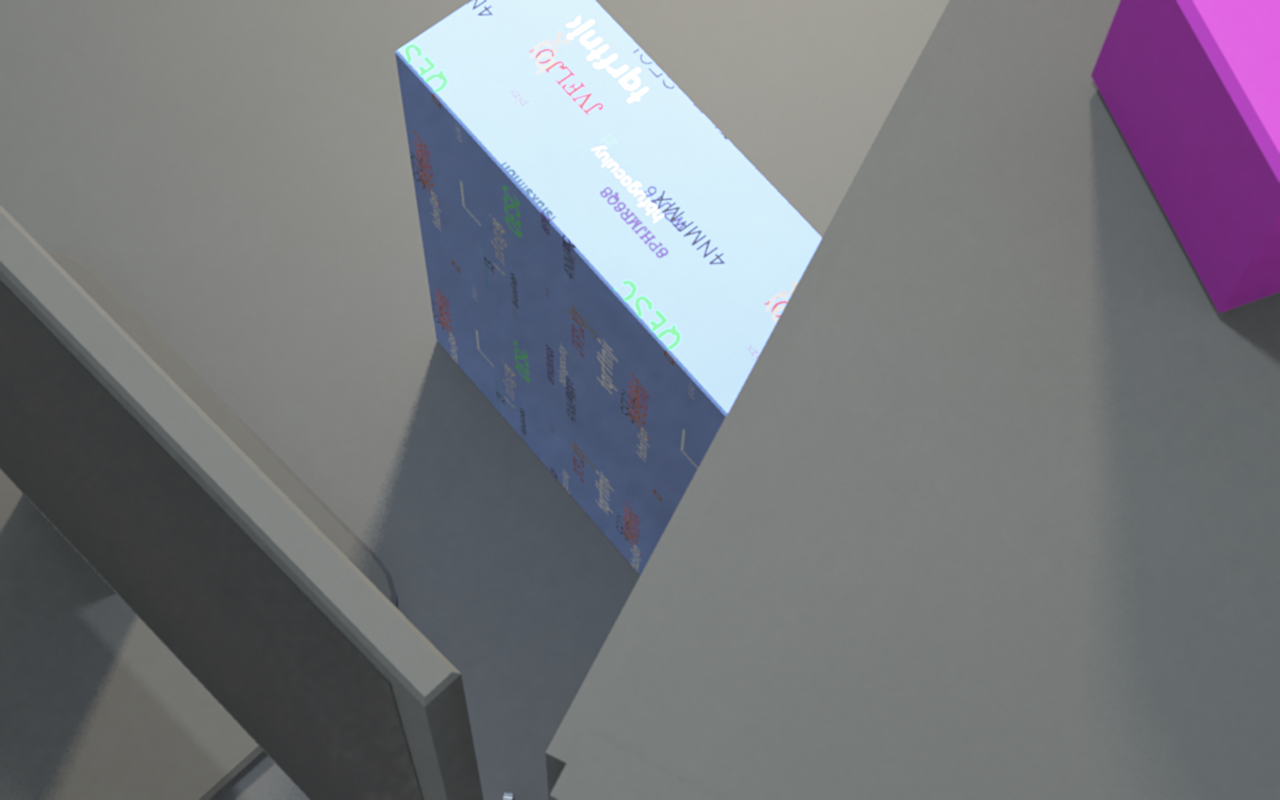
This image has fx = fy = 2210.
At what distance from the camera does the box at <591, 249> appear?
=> About 655 millimeters.
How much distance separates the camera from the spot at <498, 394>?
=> About 844 millimeters.
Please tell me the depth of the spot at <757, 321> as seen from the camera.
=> About 647 millimeters.
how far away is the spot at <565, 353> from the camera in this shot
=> About 733 millimeters.
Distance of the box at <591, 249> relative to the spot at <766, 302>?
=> About 54 millimeters.
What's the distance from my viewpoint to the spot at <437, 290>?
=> About 823 millimeters.
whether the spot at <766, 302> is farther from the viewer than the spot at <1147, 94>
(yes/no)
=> Yes.
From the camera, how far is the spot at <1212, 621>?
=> About 326 millimeters.
